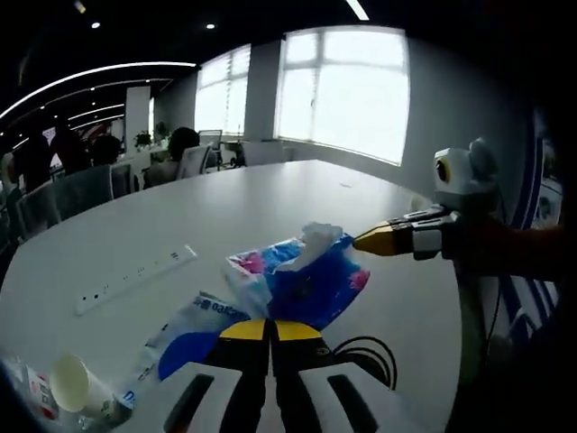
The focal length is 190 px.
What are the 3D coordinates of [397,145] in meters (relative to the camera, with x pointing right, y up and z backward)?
(1.222, 0.869, -1.642)

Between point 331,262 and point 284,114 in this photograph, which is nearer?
point 331,262

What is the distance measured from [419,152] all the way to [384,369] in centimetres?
196.1

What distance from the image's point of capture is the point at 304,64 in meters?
1.941

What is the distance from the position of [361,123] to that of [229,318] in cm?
228.2

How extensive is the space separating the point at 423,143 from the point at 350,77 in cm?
115.9

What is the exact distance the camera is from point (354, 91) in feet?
5.569

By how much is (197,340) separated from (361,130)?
7.613ft

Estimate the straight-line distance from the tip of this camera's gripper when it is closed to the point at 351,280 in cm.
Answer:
7.6

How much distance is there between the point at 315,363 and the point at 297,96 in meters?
2.897

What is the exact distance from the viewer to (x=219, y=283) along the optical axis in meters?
0.310

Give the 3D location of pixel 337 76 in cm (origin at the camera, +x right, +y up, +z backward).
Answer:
(67.6, 185.8, -174.0)

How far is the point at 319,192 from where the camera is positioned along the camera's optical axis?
0.738 metres

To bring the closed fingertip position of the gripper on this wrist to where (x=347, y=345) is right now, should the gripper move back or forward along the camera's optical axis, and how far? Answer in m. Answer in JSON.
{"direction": "forward", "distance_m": 0.094}

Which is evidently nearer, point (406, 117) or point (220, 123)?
point (406, 117)

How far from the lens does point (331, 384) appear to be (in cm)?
4.7

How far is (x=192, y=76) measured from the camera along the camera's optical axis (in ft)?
10.097

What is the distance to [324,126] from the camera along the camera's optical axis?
7.160 feet

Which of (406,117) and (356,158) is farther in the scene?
(356,158)

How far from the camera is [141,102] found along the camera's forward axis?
127.57 inches

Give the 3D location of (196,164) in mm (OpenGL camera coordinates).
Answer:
(-652, 473, -1295)

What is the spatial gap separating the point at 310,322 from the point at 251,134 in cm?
327.8

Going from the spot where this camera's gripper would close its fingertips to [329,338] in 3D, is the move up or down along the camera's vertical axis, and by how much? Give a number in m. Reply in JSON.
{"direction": "down", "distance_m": 0.106}

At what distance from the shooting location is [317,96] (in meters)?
2.052

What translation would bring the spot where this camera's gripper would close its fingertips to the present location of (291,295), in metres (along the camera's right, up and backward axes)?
(0.009, 0.000, -0.010)

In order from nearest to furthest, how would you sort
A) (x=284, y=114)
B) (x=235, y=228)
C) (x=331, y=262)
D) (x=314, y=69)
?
(x=331, y=262) → (x=235, y=228) → (x=314, y=69) → (x=284, y=114)

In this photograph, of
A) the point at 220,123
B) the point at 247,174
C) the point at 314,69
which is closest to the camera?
the point at 247,174
